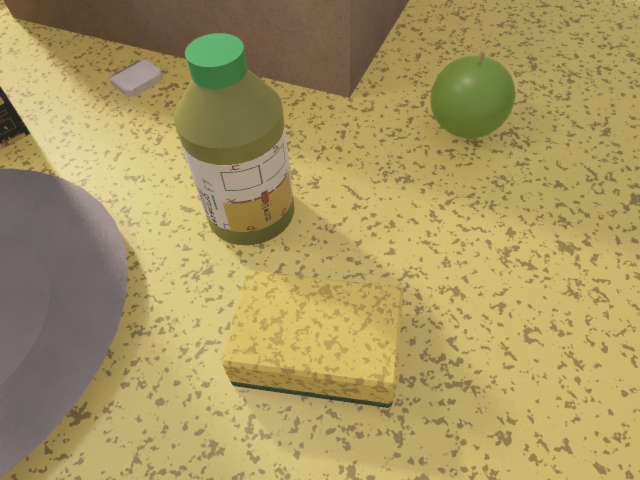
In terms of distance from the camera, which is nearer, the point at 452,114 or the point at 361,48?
the point at 452,114

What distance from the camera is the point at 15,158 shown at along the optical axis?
15.87 inches

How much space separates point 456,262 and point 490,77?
13.5 cm

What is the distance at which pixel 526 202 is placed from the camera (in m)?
0.356

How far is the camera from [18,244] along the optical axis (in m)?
0.346

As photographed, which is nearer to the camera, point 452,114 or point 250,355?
point 250,355

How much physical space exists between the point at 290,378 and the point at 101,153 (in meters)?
0.256

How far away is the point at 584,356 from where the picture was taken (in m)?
0.287

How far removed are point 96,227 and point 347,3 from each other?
23.8 cm

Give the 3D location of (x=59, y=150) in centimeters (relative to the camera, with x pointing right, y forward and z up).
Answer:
(-21.0, 40.7, 7.2)

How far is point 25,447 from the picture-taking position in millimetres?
254

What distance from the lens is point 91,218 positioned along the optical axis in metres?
0.345

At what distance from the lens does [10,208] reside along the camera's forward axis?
35.7cm

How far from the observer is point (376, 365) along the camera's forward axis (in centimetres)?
25.5

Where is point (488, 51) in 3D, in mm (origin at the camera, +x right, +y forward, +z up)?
(155, 466, 174)

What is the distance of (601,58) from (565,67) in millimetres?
37

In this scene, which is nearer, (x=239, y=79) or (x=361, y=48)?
(x=239, y=79)
